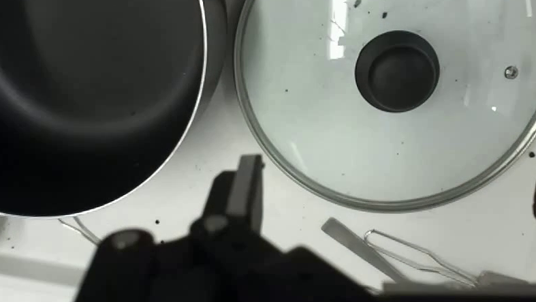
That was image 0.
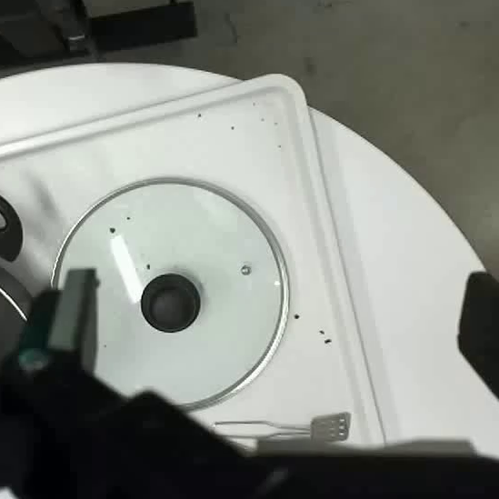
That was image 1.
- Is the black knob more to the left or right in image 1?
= left
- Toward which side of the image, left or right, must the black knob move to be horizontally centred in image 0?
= left
